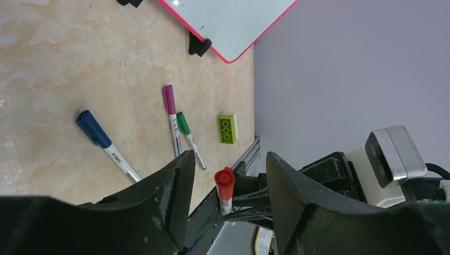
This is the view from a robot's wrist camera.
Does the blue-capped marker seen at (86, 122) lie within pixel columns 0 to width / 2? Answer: yes
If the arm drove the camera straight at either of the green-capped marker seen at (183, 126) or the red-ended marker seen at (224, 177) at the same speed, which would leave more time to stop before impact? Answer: the green-capped marker
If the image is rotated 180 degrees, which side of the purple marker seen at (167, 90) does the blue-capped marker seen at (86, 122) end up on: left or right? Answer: right
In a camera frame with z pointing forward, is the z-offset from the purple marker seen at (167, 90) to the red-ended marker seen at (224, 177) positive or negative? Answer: negative
